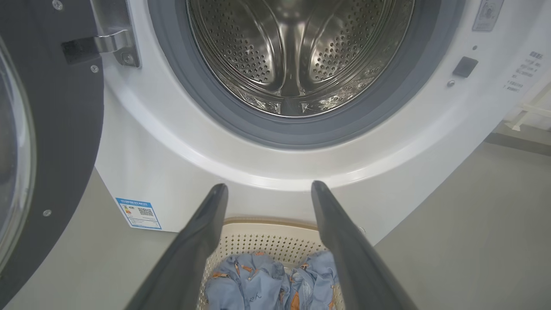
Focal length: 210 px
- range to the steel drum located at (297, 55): 52.7cm
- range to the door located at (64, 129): 17.3cm
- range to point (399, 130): 30.1cm
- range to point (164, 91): 26.0cm
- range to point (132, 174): 34.1cm
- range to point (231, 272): 40.5cm
